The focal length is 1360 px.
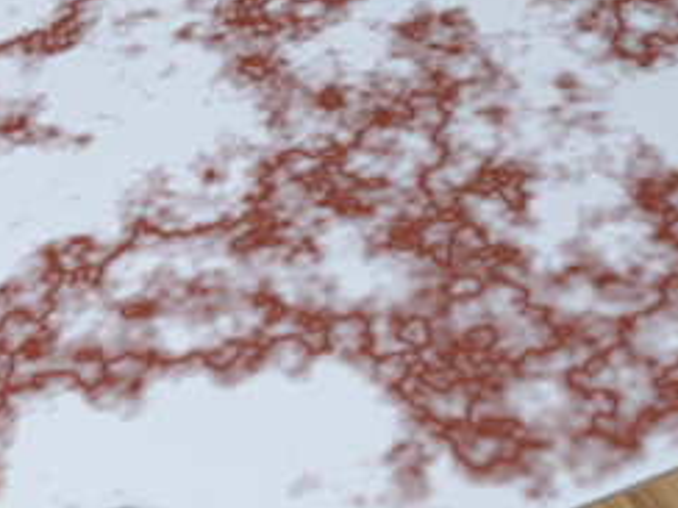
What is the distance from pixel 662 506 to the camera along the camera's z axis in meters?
0.169

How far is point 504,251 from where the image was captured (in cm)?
20.0

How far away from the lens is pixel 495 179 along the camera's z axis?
8.29 inches

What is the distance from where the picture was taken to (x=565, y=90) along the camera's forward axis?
0.727 ft

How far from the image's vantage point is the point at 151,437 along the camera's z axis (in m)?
0.188

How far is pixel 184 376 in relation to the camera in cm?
19.5

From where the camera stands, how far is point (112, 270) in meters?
0.211

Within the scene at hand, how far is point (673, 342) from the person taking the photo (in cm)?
18.4
